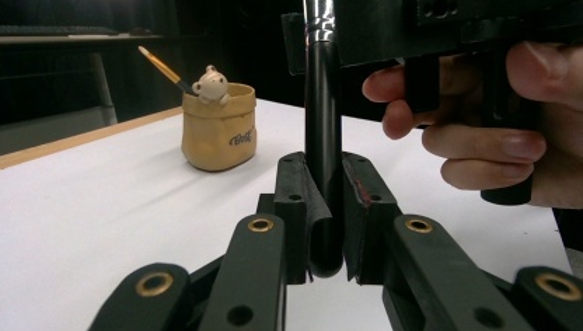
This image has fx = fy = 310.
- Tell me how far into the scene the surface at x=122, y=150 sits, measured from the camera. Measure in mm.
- 374 millimeters
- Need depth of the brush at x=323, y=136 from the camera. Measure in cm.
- 9 centimeters
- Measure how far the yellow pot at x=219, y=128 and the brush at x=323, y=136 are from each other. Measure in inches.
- 9 inches
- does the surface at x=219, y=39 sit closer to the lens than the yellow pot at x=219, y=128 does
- nope
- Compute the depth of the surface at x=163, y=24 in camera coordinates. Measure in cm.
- 200 centimeters
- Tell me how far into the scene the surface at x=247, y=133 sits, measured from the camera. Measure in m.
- 0.33 meters
